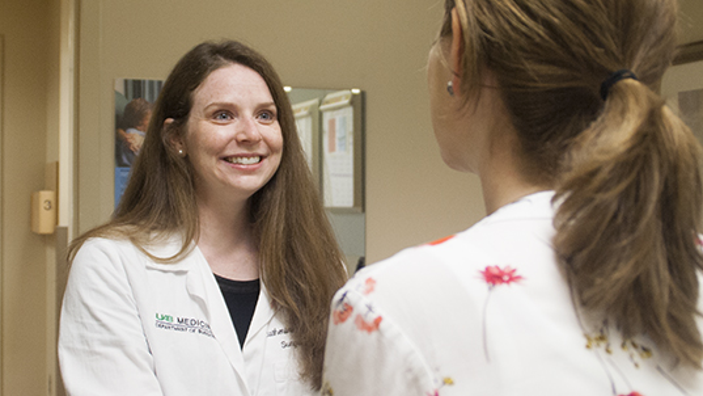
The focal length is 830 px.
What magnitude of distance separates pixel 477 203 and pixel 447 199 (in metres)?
0.12

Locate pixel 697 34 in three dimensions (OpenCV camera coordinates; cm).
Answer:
(128, -60, 308)

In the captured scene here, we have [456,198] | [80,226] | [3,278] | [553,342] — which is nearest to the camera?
[553,342]

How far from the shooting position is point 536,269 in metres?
0.66

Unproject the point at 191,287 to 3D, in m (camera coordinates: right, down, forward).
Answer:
(-0.31, 0.17, 1.57)

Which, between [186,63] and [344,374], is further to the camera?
[186,63]

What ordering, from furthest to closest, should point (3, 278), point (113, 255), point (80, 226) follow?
point (3, 278) → point (80, 226) → point (113, 255)

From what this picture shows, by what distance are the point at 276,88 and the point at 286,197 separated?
24 centimetres

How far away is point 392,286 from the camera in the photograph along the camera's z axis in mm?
652

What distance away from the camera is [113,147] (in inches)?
106

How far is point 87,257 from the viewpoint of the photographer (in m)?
1.53

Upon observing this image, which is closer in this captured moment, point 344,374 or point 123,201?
point 344,374

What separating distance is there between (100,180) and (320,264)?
1211 mm

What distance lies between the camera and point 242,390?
153 centimetres

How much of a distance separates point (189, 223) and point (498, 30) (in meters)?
1.08

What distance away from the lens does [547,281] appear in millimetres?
662

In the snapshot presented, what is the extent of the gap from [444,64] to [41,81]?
4.71 m

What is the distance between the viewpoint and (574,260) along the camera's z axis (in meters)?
0.66

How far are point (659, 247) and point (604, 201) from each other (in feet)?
0.20

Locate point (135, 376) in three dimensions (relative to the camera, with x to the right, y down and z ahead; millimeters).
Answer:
(-374, 309, 1424)

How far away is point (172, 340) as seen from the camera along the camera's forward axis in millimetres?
1509

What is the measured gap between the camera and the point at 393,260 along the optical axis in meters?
0.67
